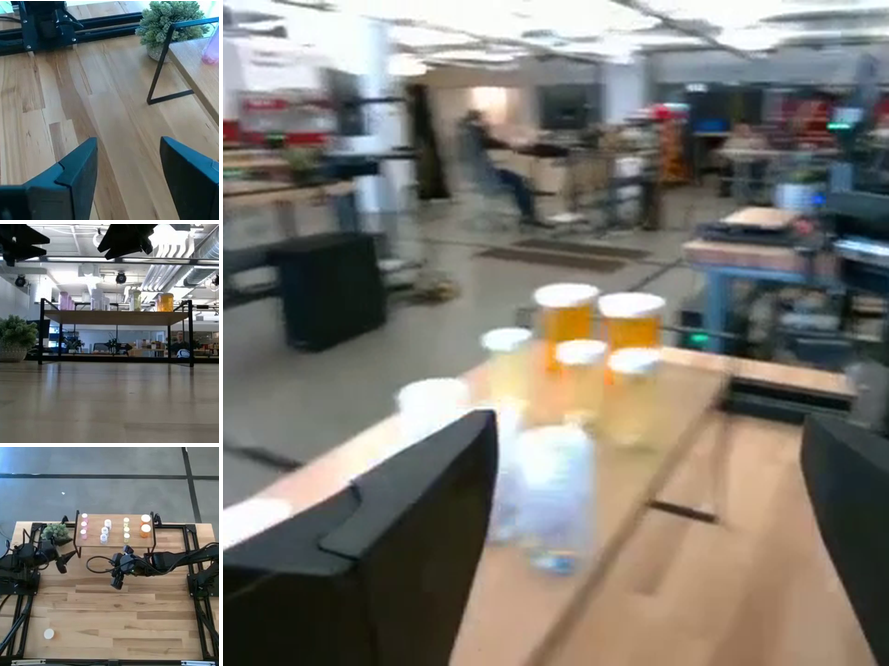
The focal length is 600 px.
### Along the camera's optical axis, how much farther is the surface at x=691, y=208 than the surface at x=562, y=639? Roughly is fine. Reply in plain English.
Around 441 centimeters deeper.

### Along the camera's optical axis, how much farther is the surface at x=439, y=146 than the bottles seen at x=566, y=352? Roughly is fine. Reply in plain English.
Around 443 centimeters deeper.

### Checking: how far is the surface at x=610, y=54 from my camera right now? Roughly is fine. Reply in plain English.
Close to 440 centimeters.

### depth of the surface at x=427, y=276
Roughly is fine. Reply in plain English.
That's 396 centimeters.

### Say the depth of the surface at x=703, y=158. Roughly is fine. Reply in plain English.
That's 453 centimeters.

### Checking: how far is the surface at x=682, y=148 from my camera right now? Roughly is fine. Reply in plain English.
454 centimeters, roughly.

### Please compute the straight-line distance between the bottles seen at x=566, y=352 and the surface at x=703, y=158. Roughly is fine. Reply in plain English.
I'd say 452 centimeters.

